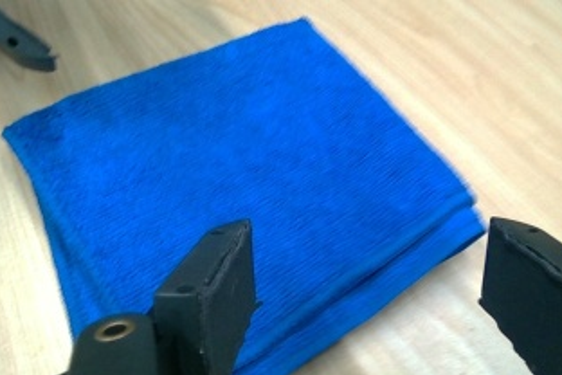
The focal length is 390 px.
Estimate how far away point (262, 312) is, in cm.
14.1
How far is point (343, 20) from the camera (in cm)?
26.0
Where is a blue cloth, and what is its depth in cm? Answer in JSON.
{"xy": [251, 132], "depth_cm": 17.7}
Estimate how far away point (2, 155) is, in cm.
17.7
